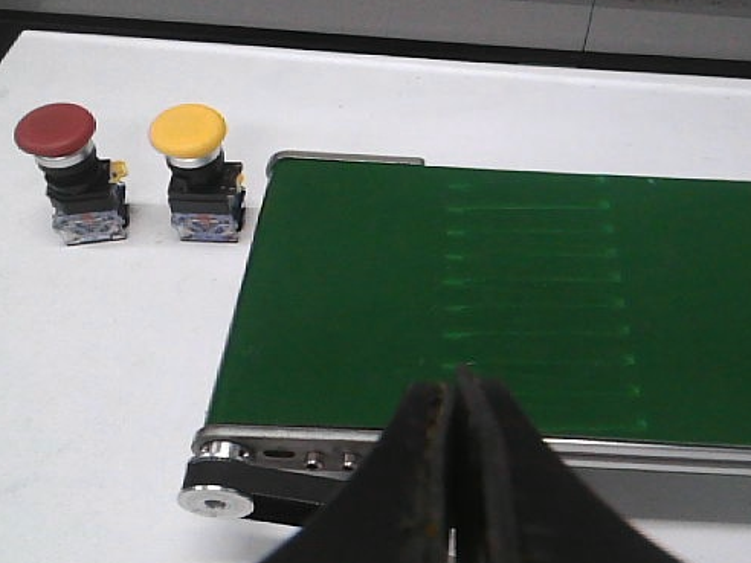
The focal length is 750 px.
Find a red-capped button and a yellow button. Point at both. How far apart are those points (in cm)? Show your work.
Red-capped button: at (54, 131), depth ≈ 37.7 cm
Yellow button: at (185, 131), depth ≈ 38.3 cm
Gap across the image ≈ 6.3 cm
Depth gap = 38.3 - 37.7 = 0.6 cm
Straight-line distance = √(gap across the image² + depth gap²) = √(6.3² + 0.6²) = 6.3 cm
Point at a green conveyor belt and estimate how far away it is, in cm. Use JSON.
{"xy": [643, 308], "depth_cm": 33.4}
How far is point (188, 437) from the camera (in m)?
0.356
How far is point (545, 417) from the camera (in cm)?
29.8
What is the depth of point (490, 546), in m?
0.079
